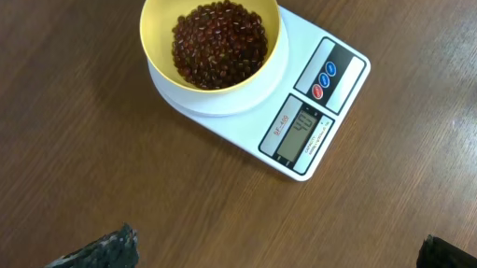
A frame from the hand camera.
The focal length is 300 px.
Vertical gripper aim correction toward the scale @ column 296, row 32 (wrist cam): Up.
lateral correction for the scale @ column 296, row 32: Right.
distance, fingertips to the display @ column 299, row 131: 22.3 centimeters.
